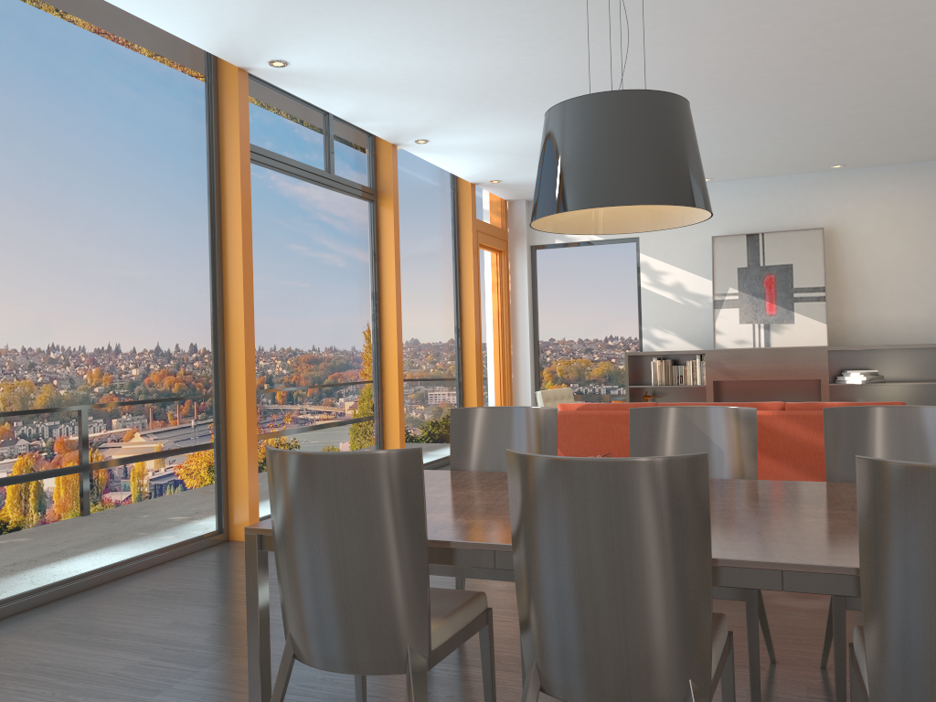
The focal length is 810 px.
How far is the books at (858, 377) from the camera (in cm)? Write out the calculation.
Opposite edges: (835, 379), (883, 378)
Physical span ~ 51.2 cm
Span in pixels = sqrt((883 - 835)**2 + (379 - 378)**2) = 48 px
Depth = focal length * physical span / span in pixels = 810 * 51.2 / 48 = 864.0 cm
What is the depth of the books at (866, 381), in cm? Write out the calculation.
Opposite edges: (831, 382), (884, 381)
Physical span ~ 56.4 cm
Span in pixels = sqrt((884 - 831)**2 + (382 - 381)**2) = 53 px
Depth = focal length * physical span / span in pixels = 810 * 56.4 / 53 = 862.0 cm
